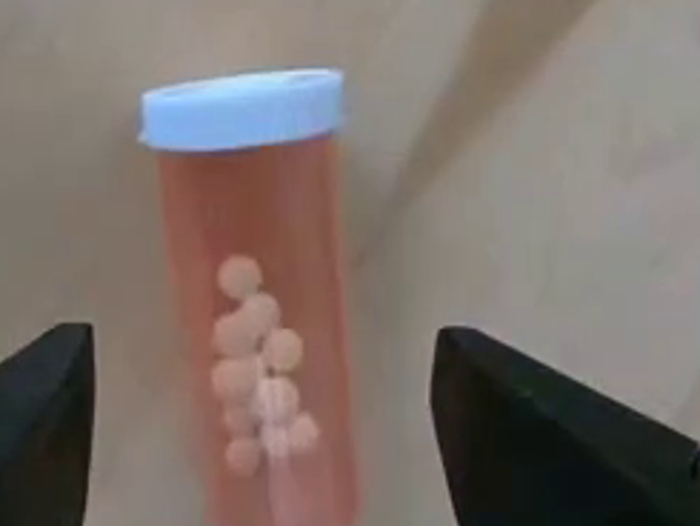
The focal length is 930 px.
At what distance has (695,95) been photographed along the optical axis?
17.7 centimetres

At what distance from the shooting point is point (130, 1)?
128 millimetres

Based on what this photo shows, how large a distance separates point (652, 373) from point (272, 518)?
0.285 ft

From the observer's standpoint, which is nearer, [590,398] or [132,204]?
[590,398]

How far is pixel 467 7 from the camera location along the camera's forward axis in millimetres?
153

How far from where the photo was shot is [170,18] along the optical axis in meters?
0.131

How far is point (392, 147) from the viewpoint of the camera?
15.1 cm

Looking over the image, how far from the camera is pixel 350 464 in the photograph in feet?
0.446

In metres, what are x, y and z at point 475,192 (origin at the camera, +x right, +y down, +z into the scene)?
(0.020, -0.012, 0.160)

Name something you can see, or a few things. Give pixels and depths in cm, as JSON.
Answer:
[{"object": "red-pink bottle", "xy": [258, 353], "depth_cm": 12.4}]

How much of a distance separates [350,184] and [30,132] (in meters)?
0.051

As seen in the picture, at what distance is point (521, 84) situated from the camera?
160mm

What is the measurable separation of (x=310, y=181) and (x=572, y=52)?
6.5cm

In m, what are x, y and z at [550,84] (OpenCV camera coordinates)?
(0.033, -0.030, 0.162)

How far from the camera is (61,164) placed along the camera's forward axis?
0.128 meters

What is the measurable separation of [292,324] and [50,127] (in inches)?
1.74

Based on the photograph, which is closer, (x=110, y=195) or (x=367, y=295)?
(x=110, y=195)
